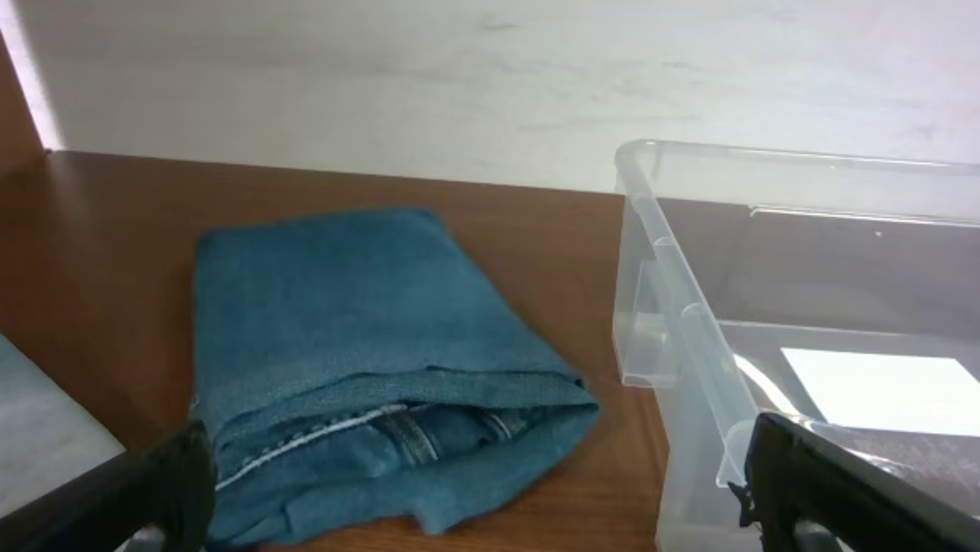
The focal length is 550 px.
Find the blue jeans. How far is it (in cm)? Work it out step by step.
Pixel: (391, 405)
Edges: (196, 387), (561, 360)
Apparent span = sqrt((561 - 196)^2 + (387 - 360)^2) = 366 px
Physical span ≈ 18.5 cm
Depth = focal length * physical span / apparent span = 550 * 18.5 / 366 = 27.8 cm
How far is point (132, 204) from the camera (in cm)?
54.8
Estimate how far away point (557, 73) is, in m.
0.574
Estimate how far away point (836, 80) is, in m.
0.554
